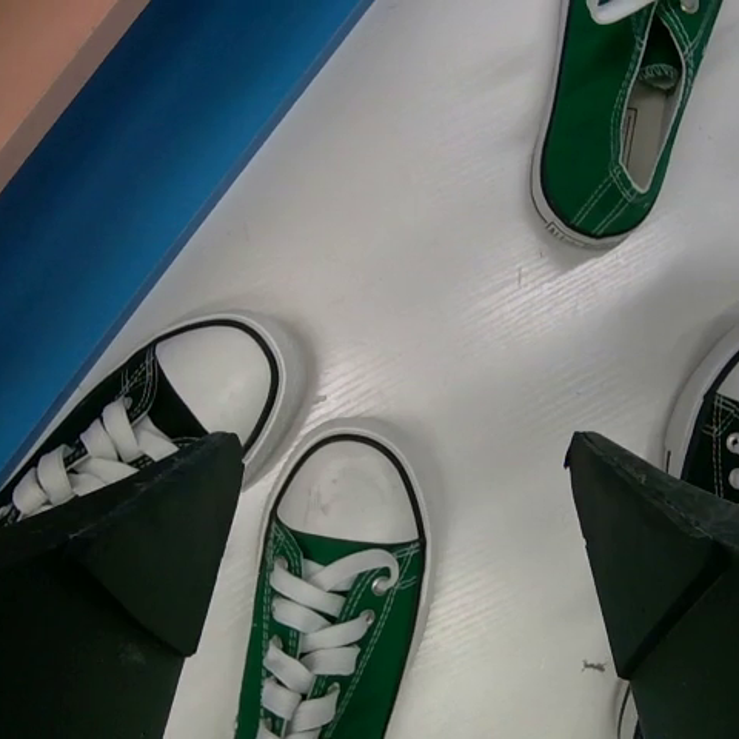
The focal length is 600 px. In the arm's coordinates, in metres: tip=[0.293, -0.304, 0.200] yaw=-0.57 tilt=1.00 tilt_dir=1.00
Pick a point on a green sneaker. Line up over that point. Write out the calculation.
Green sneaker: at (624, 83)
Spot straight below the gripper: (419, 443)
Offset right in the image ≈ 0.102 m
Offset up in the image ≈ 0.172 m
Image right, in the arm's axes = (cos(yaw), sin(yaw)) = (cos(-0.57), sin(-0.57)) = (0.842, -0.540)
Image up, in the arm's axes = (-sin(yaw), cos(yaw)) = (0.540, 0.842)
Move = offset right · image right + offset up · image up = 0.102 · (0.842, -0.540) + 0.172 · (0.540, 0.842) = (0.179, 0.090) m
Target = tip + move = (0.293, -0.304) + (0.179, 0.090) = (0.472, -0.214) m
Distance to move = √(0.179² + 0.090²) = 0.200 m
Lined up before moving (within 0.02 m)? 0.200 ≥ 0.02, so no
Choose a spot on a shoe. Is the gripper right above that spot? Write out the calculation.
Shoe: at (342, 591)
Spot straight below the gripper: (419, 443)
Offset right in the image ≈ -0.036 m
Offset up in the image ≈ -0.070 m
Image right, in the arm's axes = (cos(yaw), sin(yaw)) = (cos(-0.57), sin(-0.57)) = (0.842, -0.540)
Image up, in the arm's axes = (-sin(yaw), cos(yaw)) = (0.540, 0.842)
Move = offset right · image right + offset up · image up = -0.036 · (0.842, -0.540) + (-0.070) · (0.540, 0.842) = (-0.068, -0.040) m
Target = tip + move = (0.293, -0.304) + (-0.068, -0.040) = (0.225, -0.344) m
Distance to move = √((-0.068)² + (-0.040)²) = 0.079 m
Lined up (within 0.02 m)? 0.079 ≥ 0.02, so no
